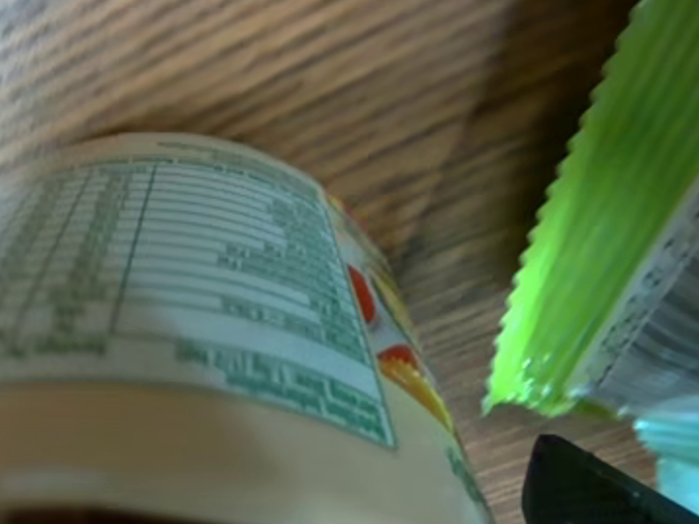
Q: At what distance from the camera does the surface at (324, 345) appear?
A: That's 6.2 centimetres.
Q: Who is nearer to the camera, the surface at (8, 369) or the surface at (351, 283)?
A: It's the surface at (8, 369).
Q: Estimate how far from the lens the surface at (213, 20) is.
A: Depth: 7.6 centimetres.
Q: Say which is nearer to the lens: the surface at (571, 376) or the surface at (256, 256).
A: Pretty sure it's the surface at (256, 256).
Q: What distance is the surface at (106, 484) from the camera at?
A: 4.5 centimetres or so.
